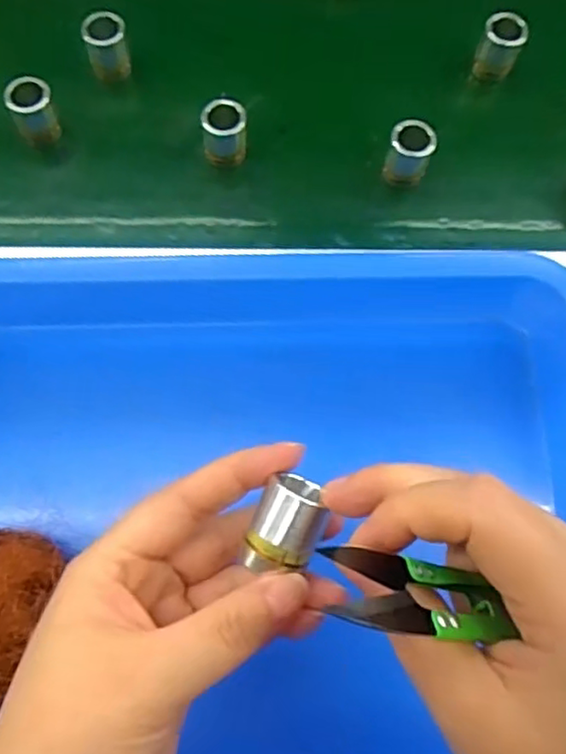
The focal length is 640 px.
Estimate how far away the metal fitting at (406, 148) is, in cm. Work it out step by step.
Edges: (409, 118), (409, 185)
True size ≈ 3.7 cm
Size in the image = 185 - 118 = 67 px
Depth = focal length × true size / size in the image = 640 × 3.7 / 67 = 35.3 cm
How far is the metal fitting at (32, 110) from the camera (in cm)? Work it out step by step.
Edges: (21, 76), (40, 145)
True size ≈ 4.0 cm
Size in the image = √((40 - 21)² + (145 - 76)²) = 72 px
Depth = focal length × true size / size in the image = 640 × 4.0 / 72 = 35.6 cm
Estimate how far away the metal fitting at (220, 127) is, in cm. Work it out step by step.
Edges: (223, 97), (223, 166)
True size ≈ 3.7 cm
Size in the image = 166 - 97 = 69 px
Depth = focal length × true size / size in the image = 640 × 3.7 / 69 = 34.3 cm
